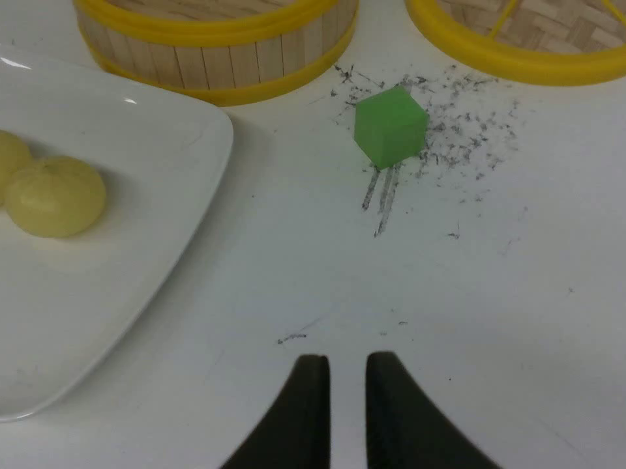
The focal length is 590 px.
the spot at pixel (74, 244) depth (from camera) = 35.5 cm
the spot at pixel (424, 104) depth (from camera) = 43.6 cm
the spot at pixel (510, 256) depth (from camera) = 36.0 cm
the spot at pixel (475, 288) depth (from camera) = 34.7 cm
